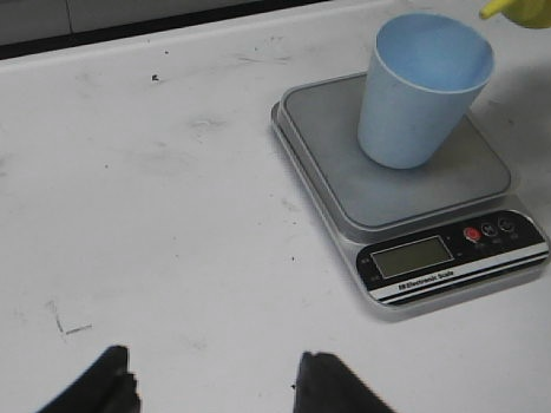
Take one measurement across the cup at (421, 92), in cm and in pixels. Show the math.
Physical span ~ 6.5 cm
Edges: (366, 79), (469, 104)
Span in pixels = sqrt((469 - 366)**2 + (104 - 79)**2) = 106 px
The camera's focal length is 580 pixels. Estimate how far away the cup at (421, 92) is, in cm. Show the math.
Depth = focal length * physical span / span in pixels = 580 * 6.5 / 106 = 35.6 cm
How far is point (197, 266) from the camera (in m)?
0.407
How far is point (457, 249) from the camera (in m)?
0.402
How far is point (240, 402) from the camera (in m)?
0.356
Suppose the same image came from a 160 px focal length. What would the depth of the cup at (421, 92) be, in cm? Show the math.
Depth = focal length * physical span / span in pixels = 160 * 6.5 / 106 = 9.8 cm
